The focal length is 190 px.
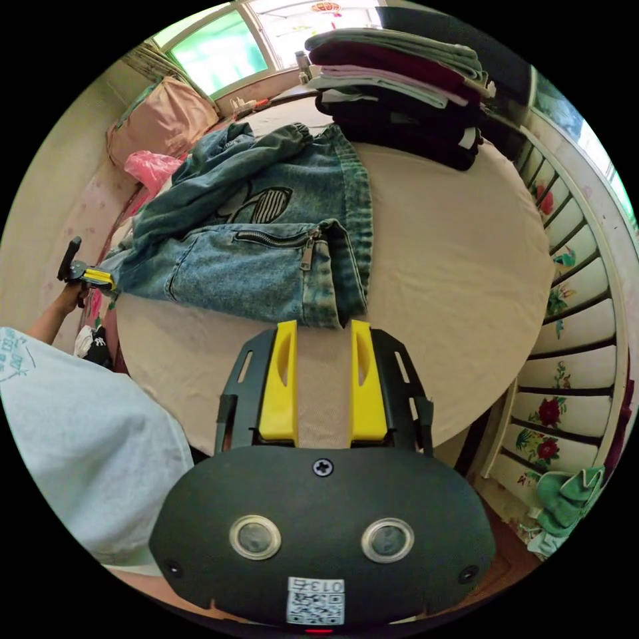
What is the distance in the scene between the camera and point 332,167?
0.965 feet

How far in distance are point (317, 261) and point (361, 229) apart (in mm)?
90

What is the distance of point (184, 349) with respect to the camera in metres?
0.286

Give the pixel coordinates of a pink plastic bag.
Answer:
(150, 166)

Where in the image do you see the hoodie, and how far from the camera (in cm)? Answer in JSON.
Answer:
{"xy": [267, 246], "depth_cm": 24.2}

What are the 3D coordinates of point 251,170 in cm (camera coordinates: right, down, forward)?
(-14.3, -31.6, 28.8)

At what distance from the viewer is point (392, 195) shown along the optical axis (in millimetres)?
266

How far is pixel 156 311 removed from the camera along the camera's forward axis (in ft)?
1.075

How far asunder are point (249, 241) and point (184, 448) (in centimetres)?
38.6

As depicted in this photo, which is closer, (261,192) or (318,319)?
(318,319)

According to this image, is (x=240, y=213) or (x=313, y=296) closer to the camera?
(x=313, y=296)

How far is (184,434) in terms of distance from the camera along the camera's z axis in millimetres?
255

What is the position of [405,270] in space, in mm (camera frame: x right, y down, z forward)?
(118, -75, 235)

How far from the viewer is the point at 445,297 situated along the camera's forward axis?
0.216 m

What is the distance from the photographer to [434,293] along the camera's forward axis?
8.68 inches

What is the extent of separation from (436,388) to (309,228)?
262 millimetres

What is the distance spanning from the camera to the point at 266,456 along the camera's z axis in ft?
0.155

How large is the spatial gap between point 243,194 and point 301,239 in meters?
0.238

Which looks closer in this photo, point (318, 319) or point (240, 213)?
point (318, 319)
